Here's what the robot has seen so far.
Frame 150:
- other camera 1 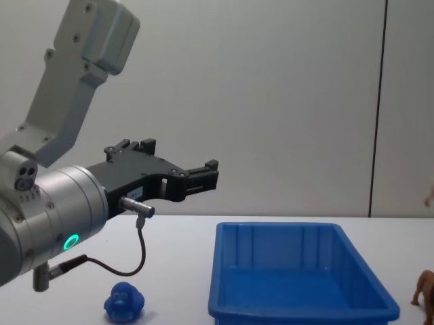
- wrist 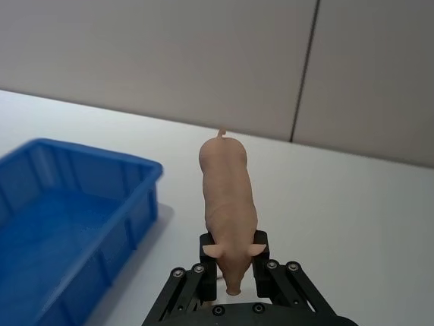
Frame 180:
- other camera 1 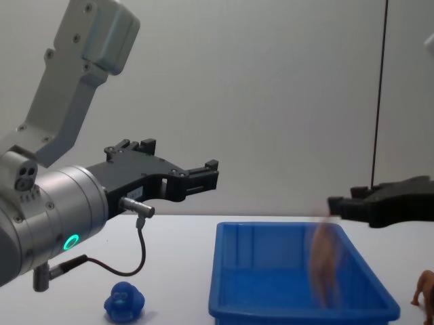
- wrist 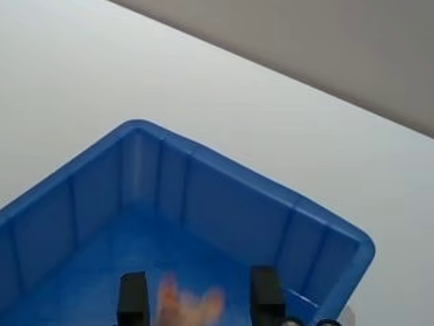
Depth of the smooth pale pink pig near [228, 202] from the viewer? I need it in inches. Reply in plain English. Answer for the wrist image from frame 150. Seen from the camera, the smooth pale pink pig near [228, 202] lies at a depth of 6.4 in.
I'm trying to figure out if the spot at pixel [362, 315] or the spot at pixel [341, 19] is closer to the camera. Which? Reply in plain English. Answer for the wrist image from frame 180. Comparing the spot at pixel [362, 315] and the spot at pixel [341, 19], the smaller distance from the camera belongs to the spot at pixel [362, 315].
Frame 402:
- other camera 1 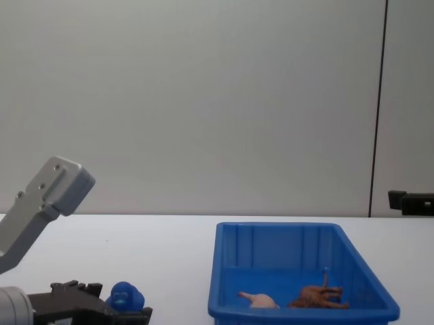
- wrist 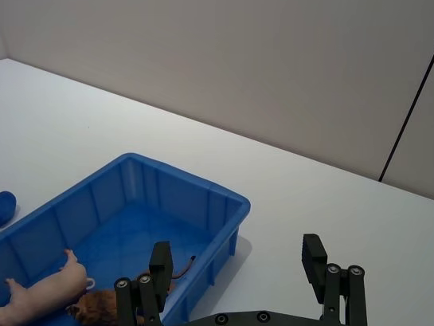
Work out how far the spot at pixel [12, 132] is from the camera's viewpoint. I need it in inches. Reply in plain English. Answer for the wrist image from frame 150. The camera is separated from the spot at pixel [12, 132] by 20.8 in.
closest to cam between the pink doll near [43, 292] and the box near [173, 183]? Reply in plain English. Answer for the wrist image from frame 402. Between the pink doll near [43, 292] and the box near [173, 183], the one that comes first in depth is the pink doll.
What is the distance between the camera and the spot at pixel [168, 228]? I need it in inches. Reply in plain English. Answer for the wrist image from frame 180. The z-distance from the camera to the spot at pixel [168, 228] is 15.1 in.
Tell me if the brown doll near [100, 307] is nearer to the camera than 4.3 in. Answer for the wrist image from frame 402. no
